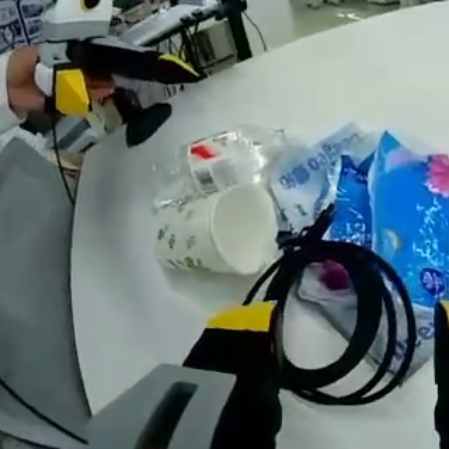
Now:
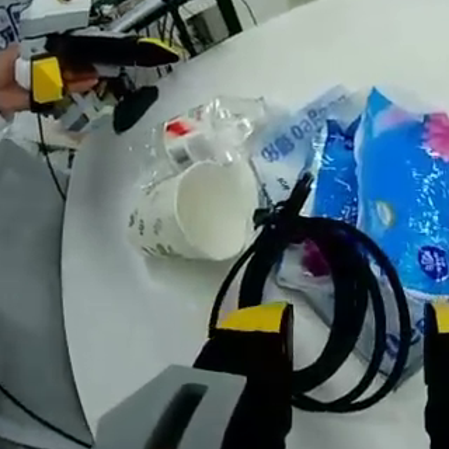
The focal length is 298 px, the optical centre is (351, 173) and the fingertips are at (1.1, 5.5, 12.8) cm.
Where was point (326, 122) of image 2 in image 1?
[340, 157]
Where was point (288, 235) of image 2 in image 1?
[310, 255]
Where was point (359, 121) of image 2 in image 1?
[372, 159]
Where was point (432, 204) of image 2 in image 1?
[432, 233]
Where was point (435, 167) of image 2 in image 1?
[435, 202]
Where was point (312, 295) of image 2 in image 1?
[329, 307]
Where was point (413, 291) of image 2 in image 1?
[416, 304]
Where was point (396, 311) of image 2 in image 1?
[405, 320]
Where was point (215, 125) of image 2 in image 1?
[240, 152]
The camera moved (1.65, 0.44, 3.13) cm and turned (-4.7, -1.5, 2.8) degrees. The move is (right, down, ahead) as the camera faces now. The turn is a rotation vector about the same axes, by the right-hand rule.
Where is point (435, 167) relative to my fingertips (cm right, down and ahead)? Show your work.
In image 1: (435, 202)
Lens distortion: small
Without the rotation = (435, 202) rotated by (4.7, 1.5, -2.8) degrees = (444, 173)
Shift in x = 444 − 435 = 9 px, too small to triangulate
Depth ≈ 19.0 cm
Right of the camera ≈ 5.6 cm
Down from the camera ≈ -0.4 cm
From the fingertips = (right, down, depth) − fingertips = (5.6, -0.4, 19.0) − (1.1, 5.5, 12.8) = (4.5, -5.9, 6.2) cm
Between the fingers? no
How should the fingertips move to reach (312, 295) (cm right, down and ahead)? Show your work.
In image 1: (329, 307)
Lens distortion: significant, but it mostly cancels in the depth
Without the rotation = (329, 307) rotated by (4.7, 1.5, -2.8) degrees = (343, 279)
Shift in x = 343 − 312 = 31 px
Pixels from centre = 343 − 351 = -8 px
Depth = (focal length × move right − pixels from centre × move ahead) ÷ shift = (298 × 1.65 − (-8) × 3.13) ÷ 31 = (491.7 − (-25.04)) ÷ 31 = 516.74 ÷ 31 = 16.7 cm
Right of the camera ≈ -2.3 cm
Down from the camera ≈ 7.3 cm
From the fingertips = (right, down, depth) − fingertips = (-2.3, 7.3, 16.7) − (1.1, 5.5, 12.8) = (-3.4, 1.8, 3.9) cm
Between the fingers? no
